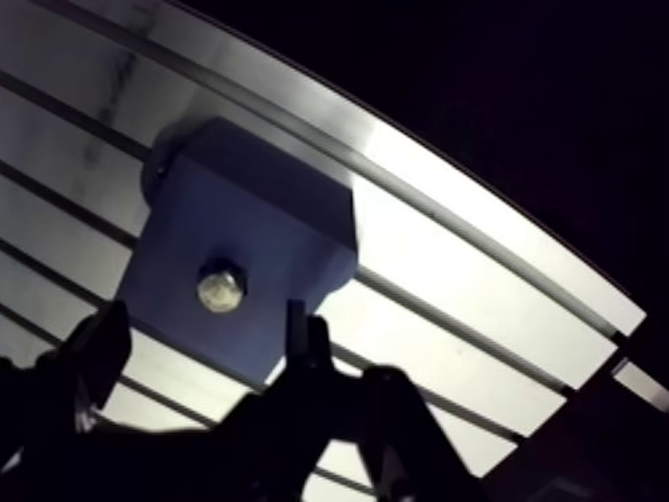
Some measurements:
Input: Width of the dark blue block please.
Output: 7.5 cm
